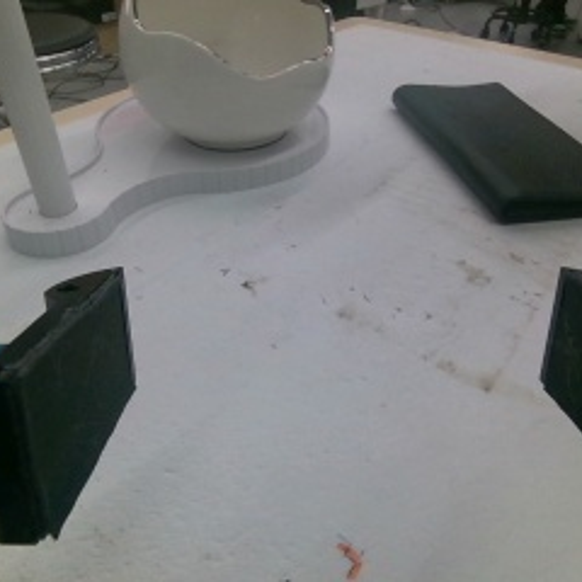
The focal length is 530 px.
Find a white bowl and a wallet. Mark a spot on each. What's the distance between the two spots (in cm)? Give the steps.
White bowl: at (185, 66), depth: about 29.0 cm
Wallet: at (539, 178), depth: about 31.4 cm
Difference in the image plane: about 21.5 cm
Depth difference = 31.4 - 29.0 = 2.4 cm
Straight-line distance = sqrt(difference in the image plane^2 + depth difference^2) = sqrt(21.5^2 + 2.4^2) = 21.6 cm
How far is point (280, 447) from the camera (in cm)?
19.1
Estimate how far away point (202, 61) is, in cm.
28.6
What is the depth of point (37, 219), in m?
0.28
